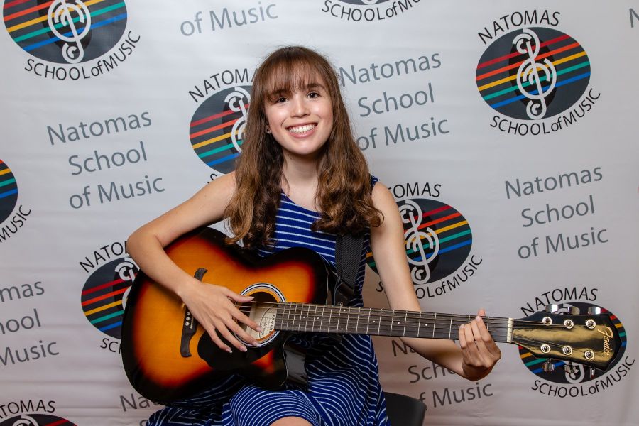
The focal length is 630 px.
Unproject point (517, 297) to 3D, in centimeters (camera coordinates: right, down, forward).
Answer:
(83, 35, 262)

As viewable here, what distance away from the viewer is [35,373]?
270 cm

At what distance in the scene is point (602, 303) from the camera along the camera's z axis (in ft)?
8.54

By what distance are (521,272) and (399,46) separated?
1059 mm

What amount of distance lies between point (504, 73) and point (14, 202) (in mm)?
2089

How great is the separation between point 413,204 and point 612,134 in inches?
33.4

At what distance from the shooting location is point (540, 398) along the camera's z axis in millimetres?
2684

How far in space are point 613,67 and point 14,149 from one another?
2.47 metres

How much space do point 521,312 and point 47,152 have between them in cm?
209

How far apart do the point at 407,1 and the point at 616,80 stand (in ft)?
2.95

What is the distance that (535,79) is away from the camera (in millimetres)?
2535

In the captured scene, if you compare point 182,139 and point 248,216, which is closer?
point 248,216

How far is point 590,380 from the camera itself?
2.65m

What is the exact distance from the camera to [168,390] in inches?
61.4

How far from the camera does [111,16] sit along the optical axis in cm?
253

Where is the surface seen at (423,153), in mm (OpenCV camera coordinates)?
(428, -244, 2580)

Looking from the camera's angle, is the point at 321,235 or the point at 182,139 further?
the point at 182,139

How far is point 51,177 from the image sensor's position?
2.61m

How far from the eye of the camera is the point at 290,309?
1.50 metres

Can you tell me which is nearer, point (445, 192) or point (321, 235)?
point (321, 235)

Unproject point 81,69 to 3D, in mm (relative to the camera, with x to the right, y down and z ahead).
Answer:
(-973, -584, 2561)
